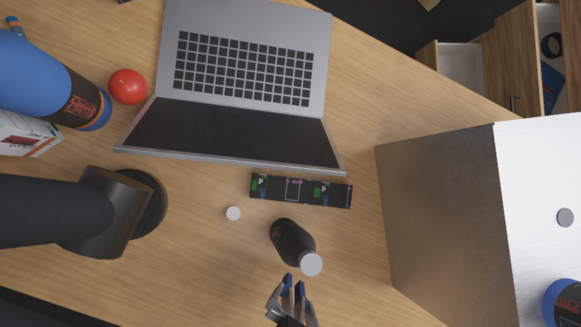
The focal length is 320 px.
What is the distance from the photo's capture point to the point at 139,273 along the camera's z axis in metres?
0.599

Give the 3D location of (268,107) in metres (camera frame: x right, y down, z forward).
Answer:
(-0.043, -0.111, 0.639)

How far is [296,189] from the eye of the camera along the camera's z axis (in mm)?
617

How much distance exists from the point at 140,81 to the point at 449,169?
520 millimetres

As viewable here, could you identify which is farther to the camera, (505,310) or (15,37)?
(505,310)

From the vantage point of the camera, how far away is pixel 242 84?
24.81 inches

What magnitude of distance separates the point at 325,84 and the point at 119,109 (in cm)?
39.9

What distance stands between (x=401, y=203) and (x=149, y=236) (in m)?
0.475

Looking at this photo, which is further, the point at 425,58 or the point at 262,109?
the point at 425,58

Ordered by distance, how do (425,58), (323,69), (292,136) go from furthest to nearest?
1. (425,58)
2. (323,69)
3. (292,136)

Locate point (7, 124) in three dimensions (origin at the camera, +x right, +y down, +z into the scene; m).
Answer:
(-0.383, -0.053, 0.437)

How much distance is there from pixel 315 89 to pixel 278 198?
0.234 metres

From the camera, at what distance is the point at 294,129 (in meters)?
0.583

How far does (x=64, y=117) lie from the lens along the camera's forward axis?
0.472 m

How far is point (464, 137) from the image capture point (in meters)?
0.420

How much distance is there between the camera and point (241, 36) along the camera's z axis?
633 millimetres

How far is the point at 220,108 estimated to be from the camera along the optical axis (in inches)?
23.65
